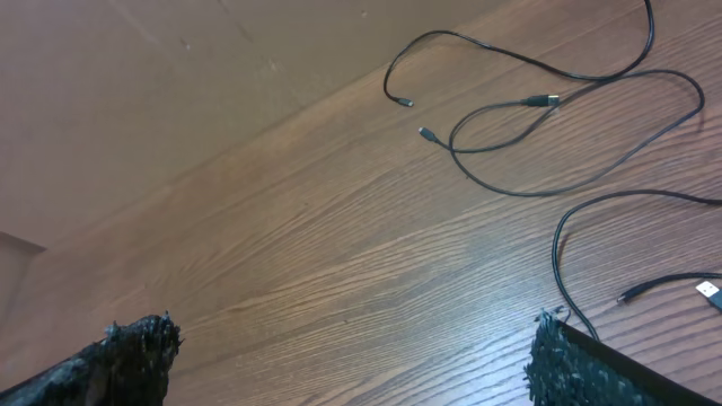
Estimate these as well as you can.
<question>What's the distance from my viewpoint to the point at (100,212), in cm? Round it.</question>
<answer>approximately 90 cm</answer>
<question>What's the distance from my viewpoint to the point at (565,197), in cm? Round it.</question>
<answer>approximately 44 cm</answer>
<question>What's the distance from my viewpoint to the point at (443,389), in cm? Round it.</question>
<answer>approximately 40 cm</answer>
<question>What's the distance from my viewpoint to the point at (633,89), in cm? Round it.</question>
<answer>approximately 47 cm</answer>
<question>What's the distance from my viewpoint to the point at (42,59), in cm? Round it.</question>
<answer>approximately 61 cm</answer>
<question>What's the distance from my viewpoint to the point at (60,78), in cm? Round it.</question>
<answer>approximately 64 cm</answer>
